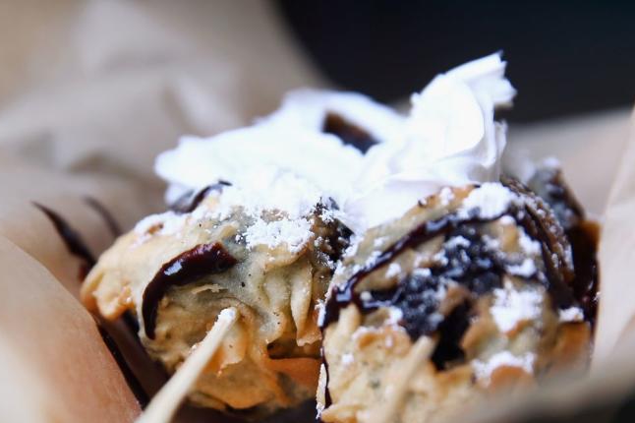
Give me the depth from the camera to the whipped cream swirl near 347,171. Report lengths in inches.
11.8
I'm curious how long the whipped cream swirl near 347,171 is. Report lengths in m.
0.070
